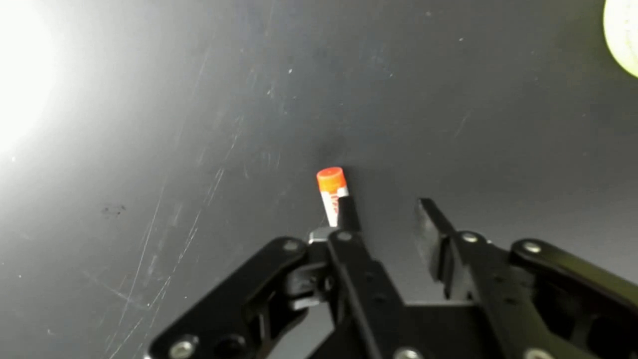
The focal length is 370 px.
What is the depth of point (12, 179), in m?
0.269
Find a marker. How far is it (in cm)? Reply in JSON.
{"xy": [331, 187], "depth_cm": 22.6}
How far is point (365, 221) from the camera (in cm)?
24.5
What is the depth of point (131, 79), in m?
0.226
